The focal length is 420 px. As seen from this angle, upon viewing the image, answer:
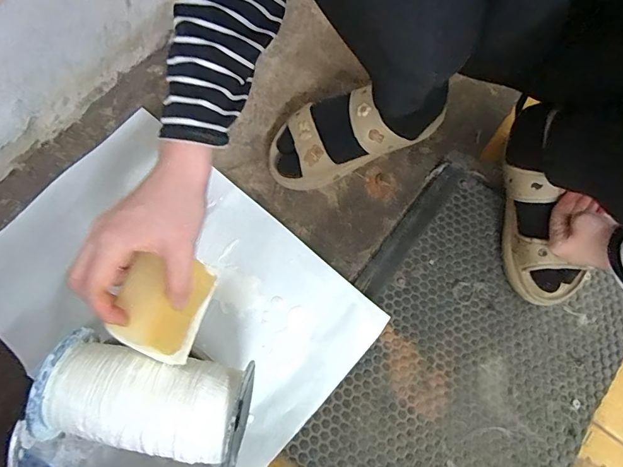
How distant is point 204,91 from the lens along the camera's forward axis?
1.138ft

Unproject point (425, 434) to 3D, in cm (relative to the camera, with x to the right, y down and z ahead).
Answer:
(12.8, 22.6, 46.5)

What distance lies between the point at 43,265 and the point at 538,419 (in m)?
0.624

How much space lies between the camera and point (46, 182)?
56.8 centimetres

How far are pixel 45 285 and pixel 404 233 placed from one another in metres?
0.457

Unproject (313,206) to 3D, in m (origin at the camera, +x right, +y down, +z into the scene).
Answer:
(0.003, -0.037, 0.569)

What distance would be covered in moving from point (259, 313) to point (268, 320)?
0.014 m

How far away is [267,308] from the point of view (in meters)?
0.514

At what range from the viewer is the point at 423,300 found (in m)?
0.521

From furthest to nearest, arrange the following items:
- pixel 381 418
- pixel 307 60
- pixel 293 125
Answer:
pixel 307 60
pixel 293 125
pixel 381 418

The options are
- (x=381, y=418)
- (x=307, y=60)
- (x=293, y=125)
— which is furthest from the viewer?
(x=307, y=60)

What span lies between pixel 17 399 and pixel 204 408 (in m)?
0.280

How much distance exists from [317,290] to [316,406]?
0.133 m

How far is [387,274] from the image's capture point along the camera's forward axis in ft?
1.751

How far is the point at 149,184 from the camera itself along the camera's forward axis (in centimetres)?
33.4

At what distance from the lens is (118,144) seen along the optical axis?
583 mm

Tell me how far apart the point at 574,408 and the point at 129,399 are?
18.92 inches

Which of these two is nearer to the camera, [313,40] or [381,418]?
[381,418]

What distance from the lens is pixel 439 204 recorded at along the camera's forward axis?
568mm

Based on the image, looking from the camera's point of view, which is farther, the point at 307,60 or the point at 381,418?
the point at 307,60

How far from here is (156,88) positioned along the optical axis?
622 mm

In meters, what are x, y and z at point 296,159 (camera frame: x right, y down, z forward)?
(-0.019, -0.097, 0.549)

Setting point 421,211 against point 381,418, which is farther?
point 421,211
